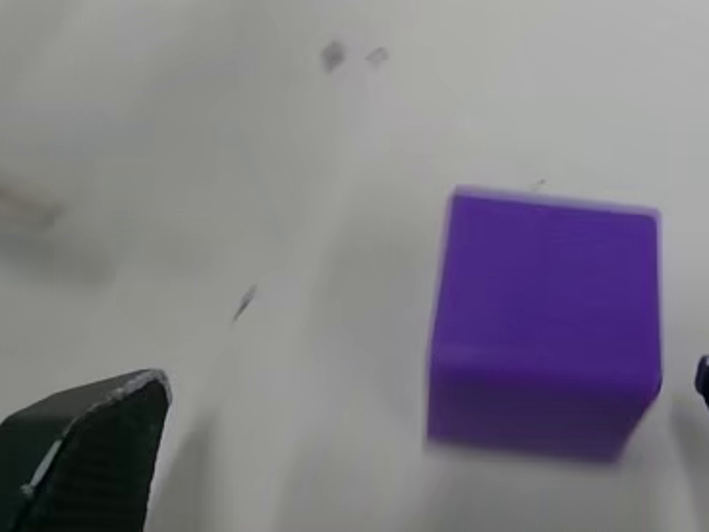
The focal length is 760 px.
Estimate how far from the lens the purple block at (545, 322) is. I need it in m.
I'd estimate 0.093 meters.
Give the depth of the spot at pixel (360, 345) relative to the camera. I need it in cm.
About 12.2 centimeters from the camera.
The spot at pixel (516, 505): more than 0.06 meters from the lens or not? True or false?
True.
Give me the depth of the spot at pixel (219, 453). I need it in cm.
Maybe 11.4 centimeters.
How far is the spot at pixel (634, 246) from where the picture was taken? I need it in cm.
9.8 centimeters, roughly.
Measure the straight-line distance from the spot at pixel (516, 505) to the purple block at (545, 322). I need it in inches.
Around 1.2 inches, point to point.
